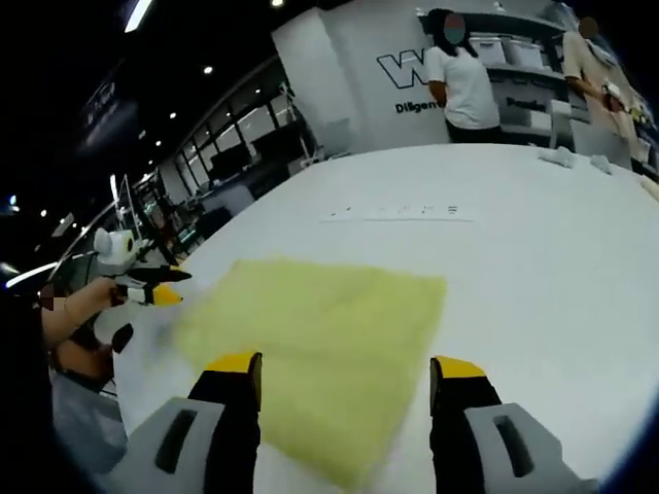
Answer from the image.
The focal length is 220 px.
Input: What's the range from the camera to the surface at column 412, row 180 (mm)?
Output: 475
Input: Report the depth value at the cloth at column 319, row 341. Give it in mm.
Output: 202
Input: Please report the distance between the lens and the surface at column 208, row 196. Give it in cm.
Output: 224.5
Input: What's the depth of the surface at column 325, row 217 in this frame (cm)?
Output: 44.7
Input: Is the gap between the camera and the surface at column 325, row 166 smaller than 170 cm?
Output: Yes.
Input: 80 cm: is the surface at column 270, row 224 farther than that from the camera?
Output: No.
